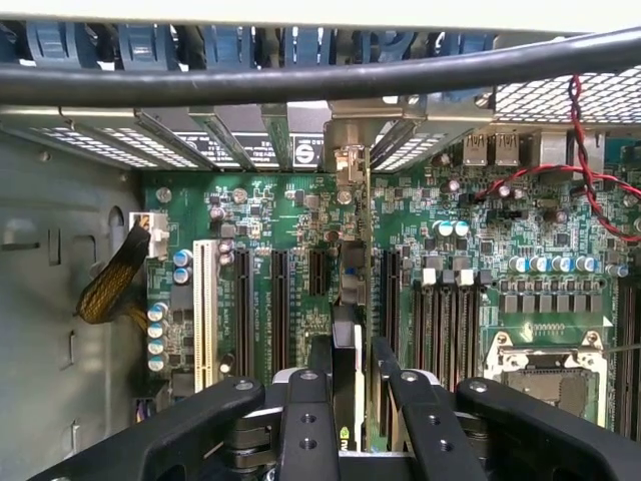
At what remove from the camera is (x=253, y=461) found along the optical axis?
0.097 meters

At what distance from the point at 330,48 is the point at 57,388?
0.160m

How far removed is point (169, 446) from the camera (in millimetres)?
79

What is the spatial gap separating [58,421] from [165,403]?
64mm

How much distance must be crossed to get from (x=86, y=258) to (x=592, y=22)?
192 millimetres

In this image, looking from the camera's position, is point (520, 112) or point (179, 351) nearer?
point (520, 112)

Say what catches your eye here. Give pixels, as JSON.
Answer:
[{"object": "gpu", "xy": [349, 301]}]

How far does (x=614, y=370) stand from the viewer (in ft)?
0.774

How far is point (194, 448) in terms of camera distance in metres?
0.086

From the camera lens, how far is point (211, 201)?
22.0 centimetres

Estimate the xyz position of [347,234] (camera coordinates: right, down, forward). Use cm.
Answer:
(1.5, -0.6, 22.4)

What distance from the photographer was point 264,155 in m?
0.220

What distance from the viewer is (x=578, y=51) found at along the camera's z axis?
0.250 feet

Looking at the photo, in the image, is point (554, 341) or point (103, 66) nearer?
point (103, 66)

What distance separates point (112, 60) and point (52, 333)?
0.106 metres

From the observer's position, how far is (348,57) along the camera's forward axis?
10.9cm

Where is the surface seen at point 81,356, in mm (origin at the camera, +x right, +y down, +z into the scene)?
(-104, 49, 170)

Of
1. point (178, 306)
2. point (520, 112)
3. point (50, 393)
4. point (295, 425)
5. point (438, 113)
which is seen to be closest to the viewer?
point (295, 425)
